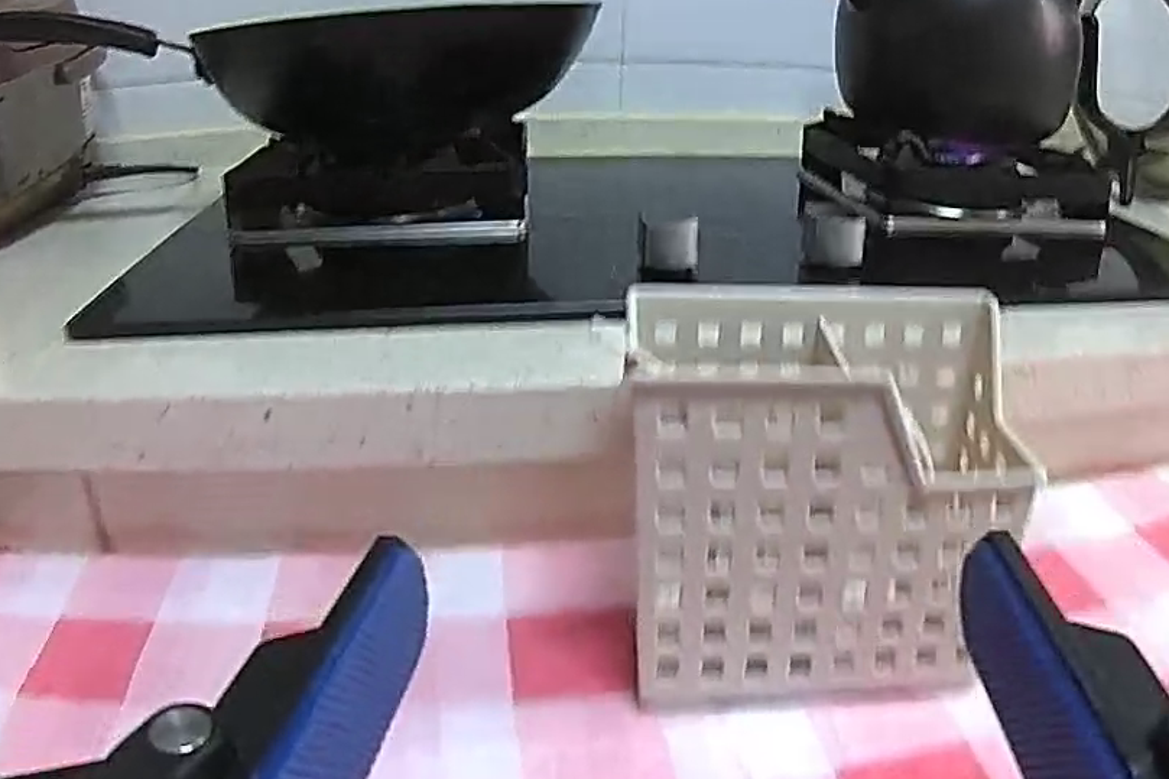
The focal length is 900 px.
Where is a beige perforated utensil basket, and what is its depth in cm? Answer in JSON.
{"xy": [822, 445], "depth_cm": 28.6}
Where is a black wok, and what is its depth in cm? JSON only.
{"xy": [356, 87], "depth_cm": 51.7}
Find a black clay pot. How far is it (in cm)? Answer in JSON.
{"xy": [958, 35], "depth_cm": 62.4}
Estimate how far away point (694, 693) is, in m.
0.32
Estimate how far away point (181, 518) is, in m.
0.39
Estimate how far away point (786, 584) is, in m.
0.31
